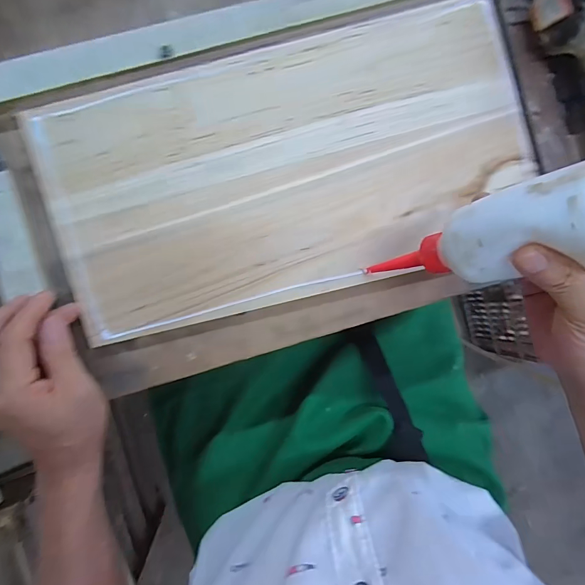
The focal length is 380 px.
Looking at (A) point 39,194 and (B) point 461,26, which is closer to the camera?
(A) point 39,194

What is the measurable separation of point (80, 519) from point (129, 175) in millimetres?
269

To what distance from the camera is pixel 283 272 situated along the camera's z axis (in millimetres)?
334

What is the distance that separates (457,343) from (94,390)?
405 mm

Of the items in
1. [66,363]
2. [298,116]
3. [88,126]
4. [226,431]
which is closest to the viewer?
[66,363]

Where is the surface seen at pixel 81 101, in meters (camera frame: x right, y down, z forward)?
(-0.169, -0.152, 0.313)

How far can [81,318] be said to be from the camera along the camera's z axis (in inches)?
12.15

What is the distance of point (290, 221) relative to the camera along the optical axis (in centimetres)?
33.2

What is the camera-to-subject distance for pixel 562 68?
362 mm

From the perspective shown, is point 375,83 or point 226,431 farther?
point 226,431

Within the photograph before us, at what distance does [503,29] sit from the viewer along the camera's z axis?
363mm

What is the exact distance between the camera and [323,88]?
345mm

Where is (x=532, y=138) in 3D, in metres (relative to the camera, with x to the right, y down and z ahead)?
(0.226, -0.145, 0.362)

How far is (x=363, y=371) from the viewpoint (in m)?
0.423

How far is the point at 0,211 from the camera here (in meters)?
0.297

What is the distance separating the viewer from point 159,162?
324 millimetres

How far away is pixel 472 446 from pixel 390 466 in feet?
0.540

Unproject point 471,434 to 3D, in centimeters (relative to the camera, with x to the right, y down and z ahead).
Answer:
(19.3, 15.4, 40.5)

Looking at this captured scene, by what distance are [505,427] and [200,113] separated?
118.9 cm

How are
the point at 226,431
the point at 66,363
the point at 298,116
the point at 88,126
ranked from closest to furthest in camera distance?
the point at 66,363, the point at 88,126, the point at 298,116, the point at 226,431

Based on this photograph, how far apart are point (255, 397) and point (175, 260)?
0.185 m

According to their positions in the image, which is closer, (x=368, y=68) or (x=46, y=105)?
(x=46, y=105)
